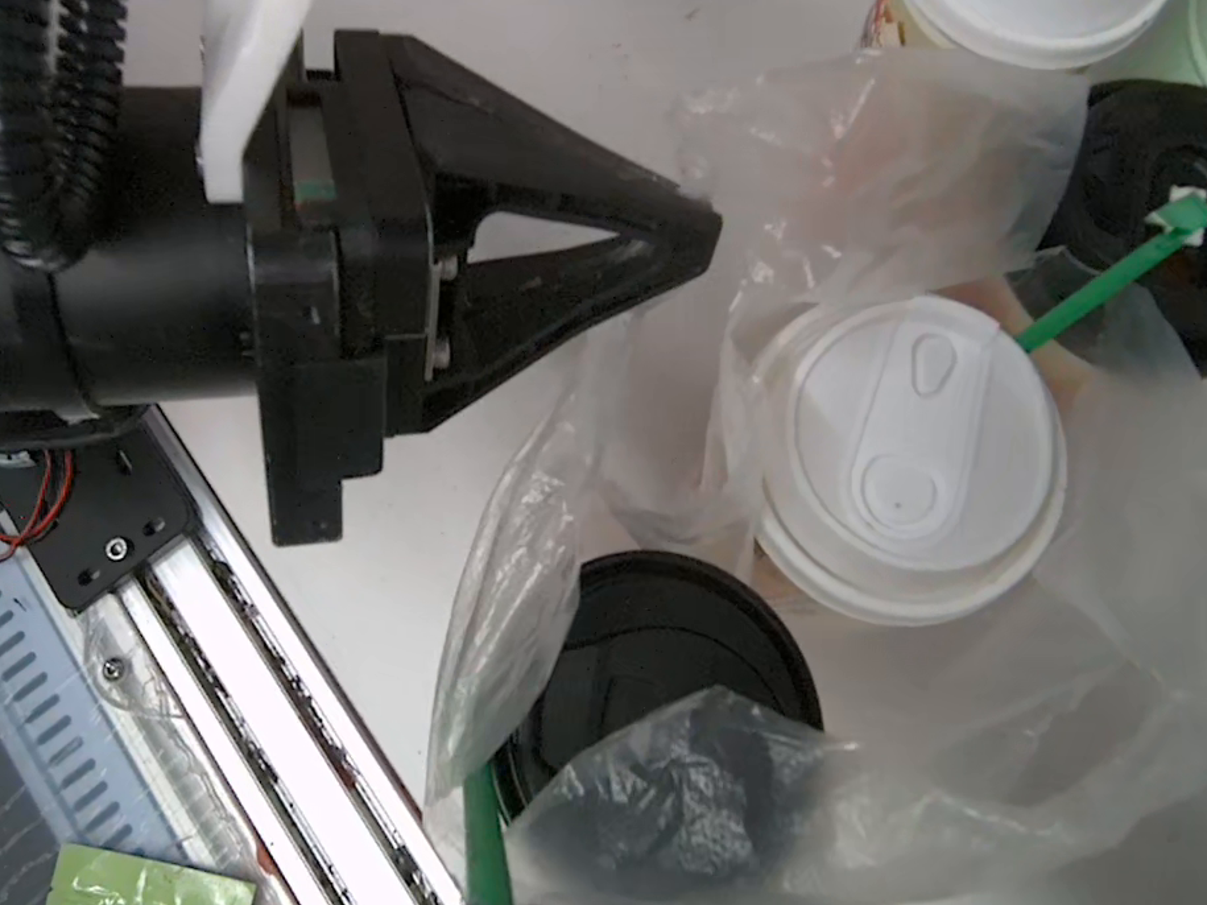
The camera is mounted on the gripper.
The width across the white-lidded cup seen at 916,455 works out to 0.079 m.
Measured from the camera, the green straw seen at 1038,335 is 0.242 m away.
